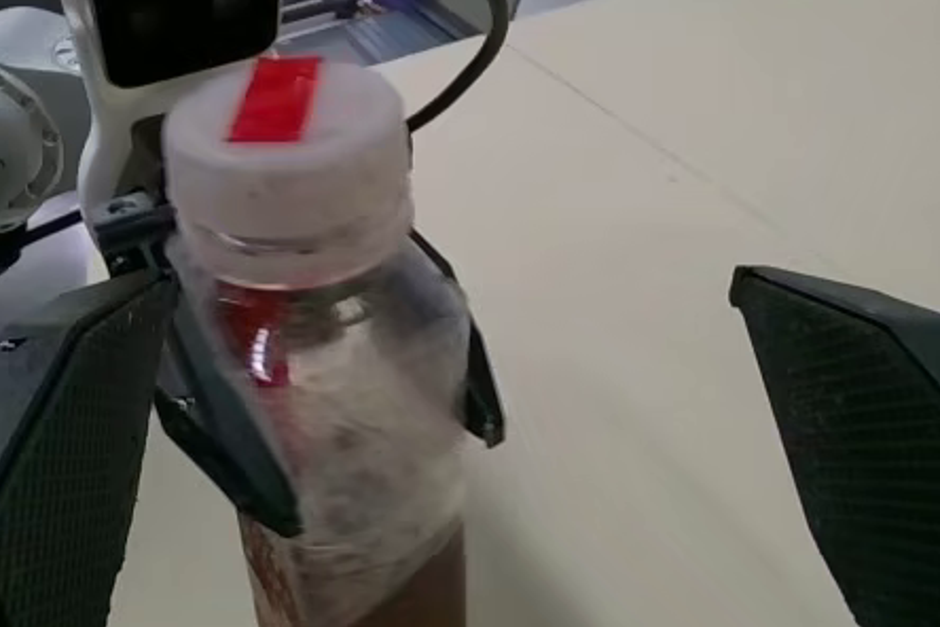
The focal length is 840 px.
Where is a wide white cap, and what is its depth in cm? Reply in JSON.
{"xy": [312, 210], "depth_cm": 11.7}
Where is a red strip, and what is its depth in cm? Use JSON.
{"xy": [280, 98], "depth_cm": 13.6}
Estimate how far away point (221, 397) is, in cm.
13.8
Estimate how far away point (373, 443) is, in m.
0.143
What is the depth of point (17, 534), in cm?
6.3
